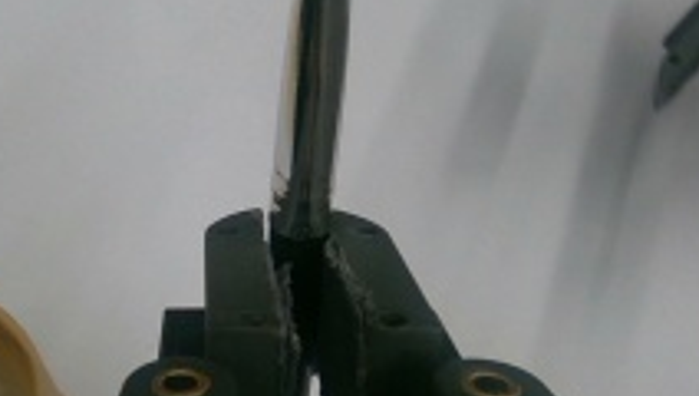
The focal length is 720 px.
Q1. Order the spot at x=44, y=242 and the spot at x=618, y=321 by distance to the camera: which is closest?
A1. the spot at x=44, y=242

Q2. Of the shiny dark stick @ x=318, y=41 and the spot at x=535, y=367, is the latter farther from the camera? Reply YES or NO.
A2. YES

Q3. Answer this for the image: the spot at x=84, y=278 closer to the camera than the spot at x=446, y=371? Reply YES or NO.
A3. NO

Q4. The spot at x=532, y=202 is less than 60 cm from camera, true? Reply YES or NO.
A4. YES

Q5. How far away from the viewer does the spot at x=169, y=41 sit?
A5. approximately 32.0 cm

